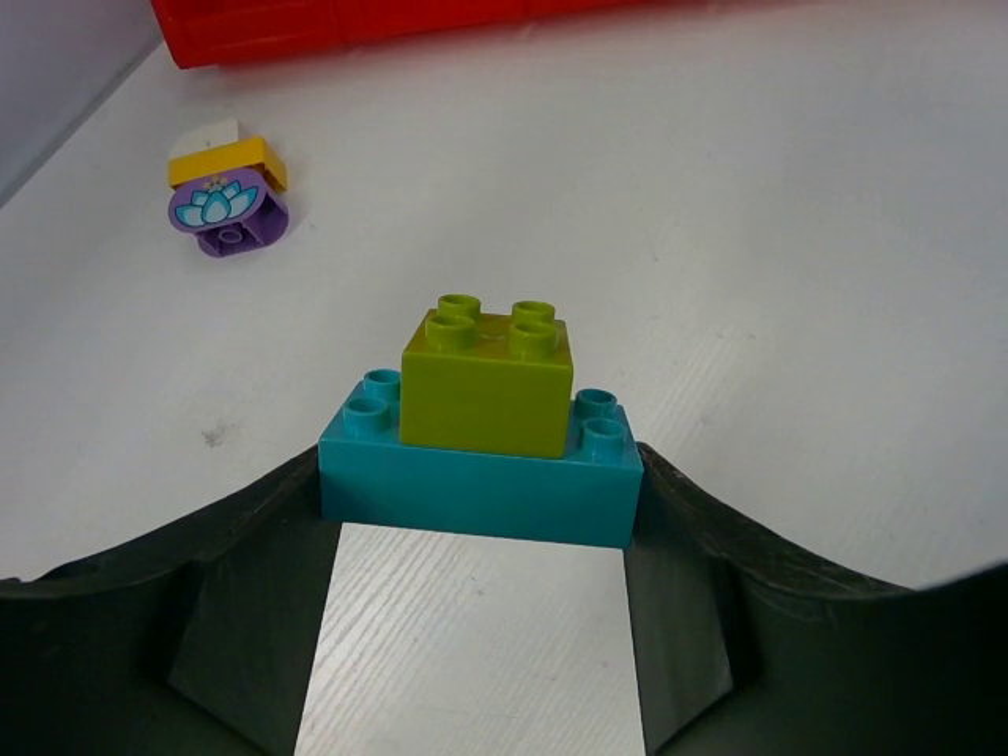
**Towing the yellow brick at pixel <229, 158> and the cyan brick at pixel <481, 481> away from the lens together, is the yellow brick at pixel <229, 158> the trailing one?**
No.

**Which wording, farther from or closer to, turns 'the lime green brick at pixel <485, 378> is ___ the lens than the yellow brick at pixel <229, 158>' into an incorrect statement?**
Farther from.

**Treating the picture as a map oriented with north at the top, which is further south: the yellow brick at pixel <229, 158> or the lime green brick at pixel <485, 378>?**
The lime green brick.

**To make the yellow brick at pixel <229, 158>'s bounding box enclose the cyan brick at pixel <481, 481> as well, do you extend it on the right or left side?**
Right.

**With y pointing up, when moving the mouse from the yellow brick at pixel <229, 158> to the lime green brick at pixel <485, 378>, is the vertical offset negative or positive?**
Negative.

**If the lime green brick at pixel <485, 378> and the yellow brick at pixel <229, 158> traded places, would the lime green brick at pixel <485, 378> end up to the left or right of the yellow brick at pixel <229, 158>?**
Left.

